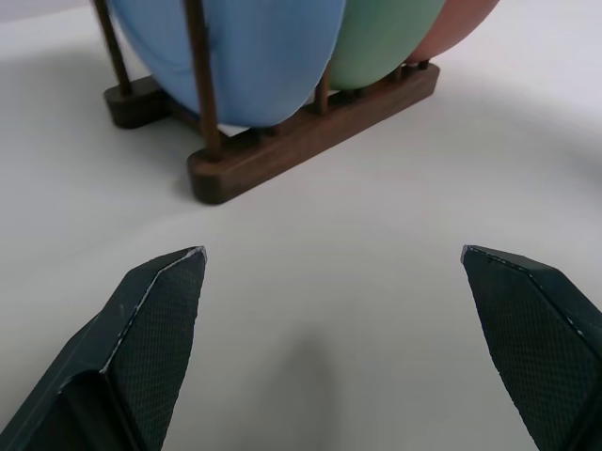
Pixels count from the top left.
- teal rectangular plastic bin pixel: no teal rectangular plastic bin in view
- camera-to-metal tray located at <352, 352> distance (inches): no metal tray visible
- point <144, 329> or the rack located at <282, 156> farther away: rack located at <282, 156>
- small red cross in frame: false
